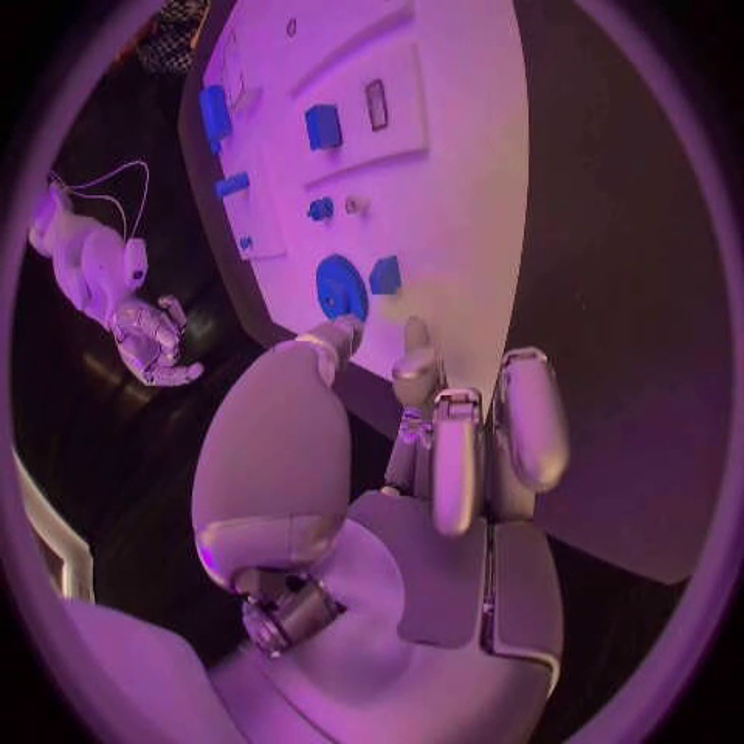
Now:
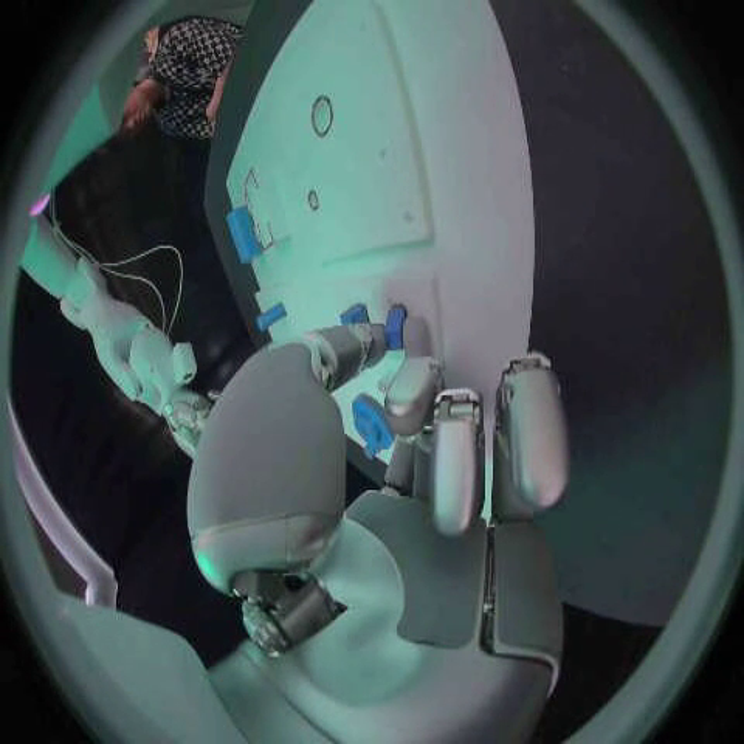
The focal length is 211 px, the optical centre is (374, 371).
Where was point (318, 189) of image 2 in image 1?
[299, 17]
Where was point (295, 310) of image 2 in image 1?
[259, 175]
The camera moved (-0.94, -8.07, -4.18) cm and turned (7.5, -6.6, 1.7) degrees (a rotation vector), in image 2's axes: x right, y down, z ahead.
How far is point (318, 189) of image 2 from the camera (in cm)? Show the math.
Same point in image 1: (299, 17)
Lens distortion: too large to triangulate
Estimated depth ~ 12.7 cm
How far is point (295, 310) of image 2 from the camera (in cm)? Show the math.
Same point in image 1: (259, 175)
Lens distortion: too large to triangulate
Estimated depth ~ 24.4 cm
